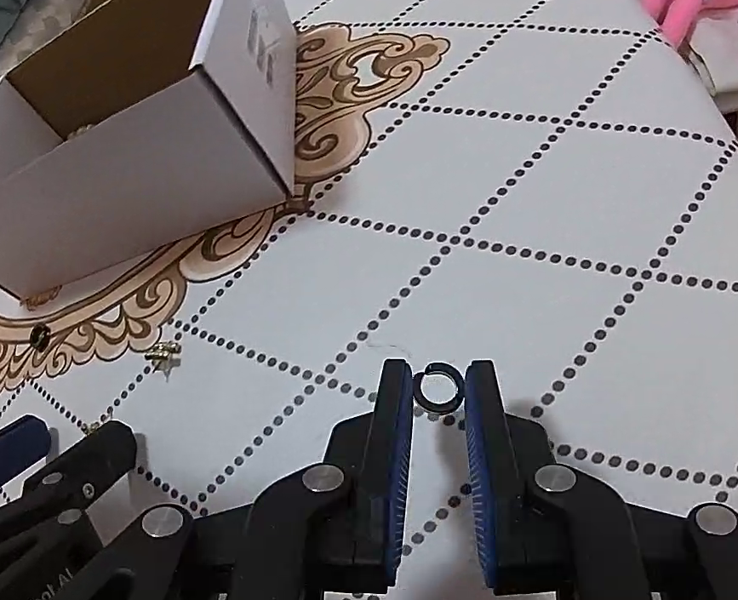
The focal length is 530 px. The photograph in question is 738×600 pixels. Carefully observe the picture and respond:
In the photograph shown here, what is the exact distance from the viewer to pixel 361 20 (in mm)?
247

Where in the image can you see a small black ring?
(439, 390)

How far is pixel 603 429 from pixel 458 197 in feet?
0.30

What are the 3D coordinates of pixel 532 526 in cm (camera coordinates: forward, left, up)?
(7.0, -2.3, -3.4)

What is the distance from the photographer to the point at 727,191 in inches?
5.55

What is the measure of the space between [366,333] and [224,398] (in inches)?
2.19

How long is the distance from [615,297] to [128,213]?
7.20 inches

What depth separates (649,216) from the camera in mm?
149

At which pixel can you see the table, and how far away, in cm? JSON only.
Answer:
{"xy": [612, 260], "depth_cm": 14.9}

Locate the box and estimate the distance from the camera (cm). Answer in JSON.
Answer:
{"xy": [134, 166], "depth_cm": 17.5}

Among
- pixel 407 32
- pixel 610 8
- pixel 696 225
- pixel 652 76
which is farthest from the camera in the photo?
pixel 407 32

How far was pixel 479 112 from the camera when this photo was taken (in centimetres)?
19.2

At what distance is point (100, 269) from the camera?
0.752 feet

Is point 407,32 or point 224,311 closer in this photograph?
point 224,311

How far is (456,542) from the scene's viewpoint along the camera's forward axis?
0.431 feet

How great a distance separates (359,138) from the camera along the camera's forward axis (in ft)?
0.68

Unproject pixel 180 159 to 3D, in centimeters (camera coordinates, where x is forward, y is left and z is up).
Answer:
(17.6, 6.9, 4.8)

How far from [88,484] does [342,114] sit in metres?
0.18

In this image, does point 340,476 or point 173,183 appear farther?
point 173,183

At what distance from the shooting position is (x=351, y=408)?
6.27 inches
